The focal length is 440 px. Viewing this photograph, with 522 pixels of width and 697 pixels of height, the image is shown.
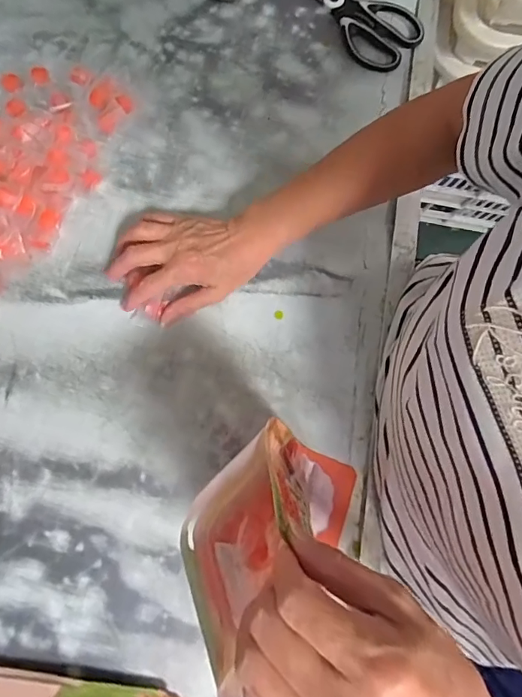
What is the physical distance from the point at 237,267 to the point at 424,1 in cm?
41.4

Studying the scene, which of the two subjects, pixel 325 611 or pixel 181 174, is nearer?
pixel 325 611

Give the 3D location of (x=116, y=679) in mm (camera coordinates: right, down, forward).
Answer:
(-121, 251, 405)

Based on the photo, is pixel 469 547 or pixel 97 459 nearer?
pixel 469 547

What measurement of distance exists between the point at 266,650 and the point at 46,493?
0.269 meters

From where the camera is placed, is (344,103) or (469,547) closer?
(469,547)

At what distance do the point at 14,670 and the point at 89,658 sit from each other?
5.9 cm

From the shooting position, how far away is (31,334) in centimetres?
41.8

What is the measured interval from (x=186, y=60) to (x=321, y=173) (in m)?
0.239

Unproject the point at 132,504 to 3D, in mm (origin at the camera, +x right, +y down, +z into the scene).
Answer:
(-118, 128, 418)

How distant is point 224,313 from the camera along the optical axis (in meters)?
0.436

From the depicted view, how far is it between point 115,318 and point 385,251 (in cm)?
28.3

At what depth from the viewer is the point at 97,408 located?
16.58 inches

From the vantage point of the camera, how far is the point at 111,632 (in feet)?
1.348

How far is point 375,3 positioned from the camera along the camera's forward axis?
0.451m

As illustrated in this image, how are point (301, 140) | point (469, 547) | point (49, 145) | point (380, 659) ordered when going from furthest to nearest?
point (301, 140)
point (49, 145)
point (469, 547)
point (380, 659)

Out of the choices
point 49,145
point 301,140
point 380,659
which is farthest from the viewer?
point 301,140

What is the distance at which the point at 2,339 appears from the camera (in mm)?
413

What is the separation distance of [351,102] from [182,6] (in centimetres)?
24.0

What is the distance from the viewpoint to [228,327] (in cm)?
43.7

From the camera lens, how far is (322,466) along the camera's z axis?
1.428 feet

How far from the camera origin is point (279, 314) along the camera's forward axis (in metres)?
0.437

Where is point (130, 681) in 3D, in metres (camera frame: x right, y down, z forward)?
(-0.109, 0.252, 0.407)
